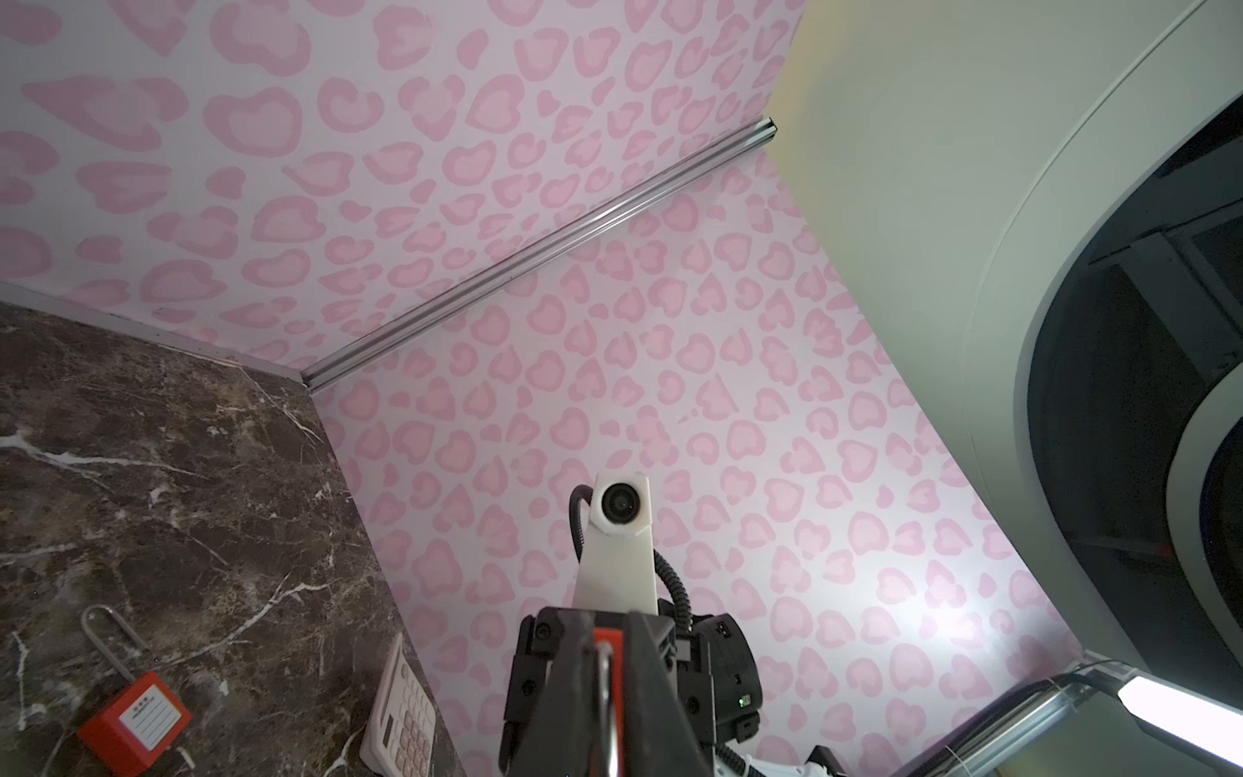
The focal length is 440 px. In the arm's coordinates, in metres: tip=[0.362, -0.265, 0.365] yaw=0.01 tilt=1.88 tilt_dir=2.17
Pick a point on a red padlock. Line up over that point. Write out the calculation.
Red padlock: pixel (136, 726)
Where the gripper would land: below the image
Offset right in the image ≈ -0.052 m
Offset up in the image ≈ 0.229 m
Image right, in the arm's axes = (cos(yaw), sin(yaw)) = (cos(0.01), sin(0.01)) = (1.000, 0.010)
Image up, in the arm's axes = (-sin(yaw), cos(yaw)) = (-0.010, 1.000)
Move = offset right * image right + offset up * image up = -0.052 * (1.000, 0.010) + 0.229 * (-0.010, 1.000) = (-0.054, 0.228) m
New position = tip + move = (0.362, -0.265) + (-0.054, 0.228) = (0.308, -0.037) m
Length of the move = sqrt((-0.054)^2 + 0.228^2) = 0.234 m
Lined up to begin with (within 0.02 m)? 0.234 >= 0.02, so no
